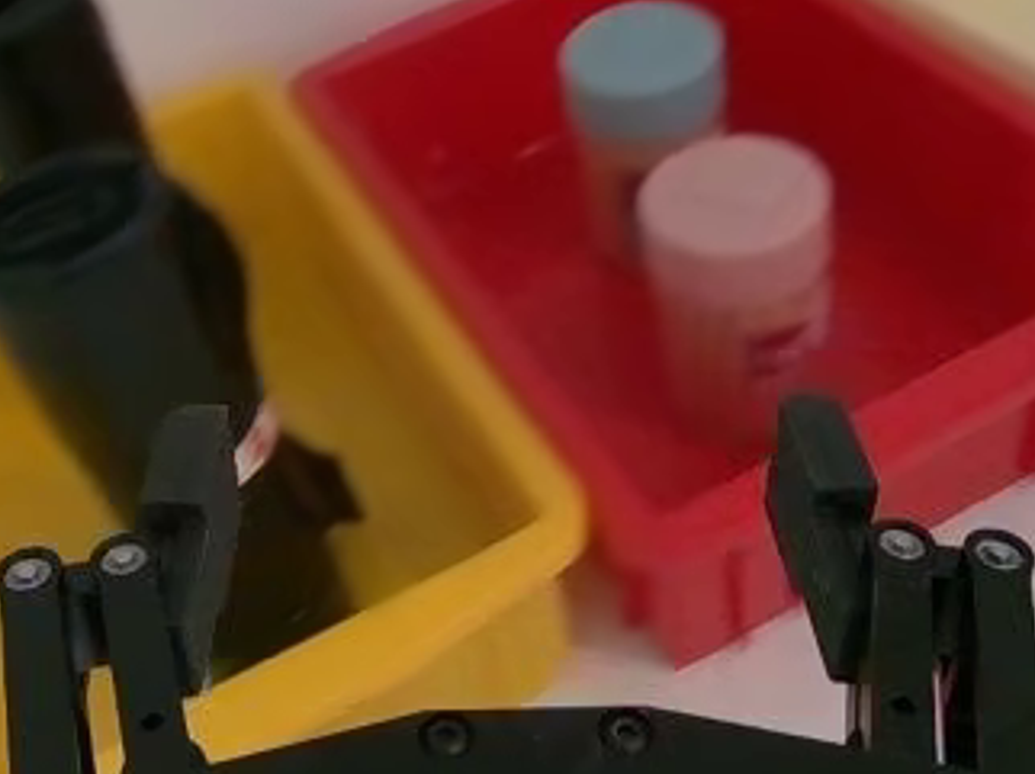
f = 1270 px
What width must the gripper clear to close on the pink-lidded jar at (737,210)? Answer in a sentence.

For the pink-lidded jar at (737,210), the width is 1.9 inches.

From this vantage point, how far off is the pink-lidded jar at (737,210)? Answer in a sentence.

In camera coordinates, the pink-lidded jar at (737,210) has a depth of 13.5 inches.

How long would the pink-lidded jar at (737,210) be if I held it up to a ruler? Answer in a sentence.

The maximum extent of the pink-lidded jar at (737,210) is roughly 3.5 inches.

